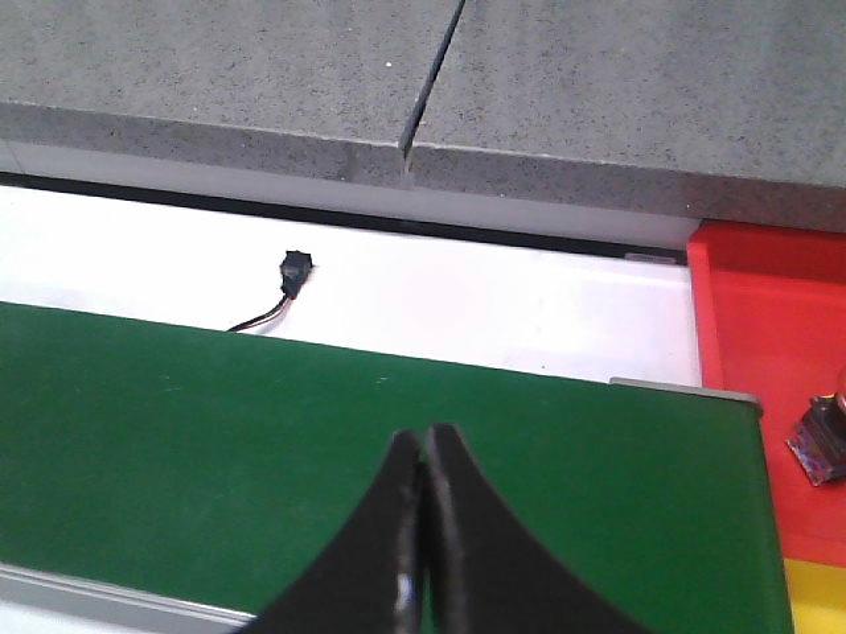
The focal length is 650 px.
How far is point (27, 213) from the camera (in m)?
0.577
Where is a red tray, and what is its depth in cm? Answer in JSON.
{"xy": [768, 283], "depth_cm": 49.6}
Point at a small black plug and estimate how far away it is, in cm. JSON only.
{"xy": [295, 267], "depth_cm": 50.7}
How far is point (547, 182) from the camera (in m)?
0.469
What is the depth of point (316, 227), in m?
0.554
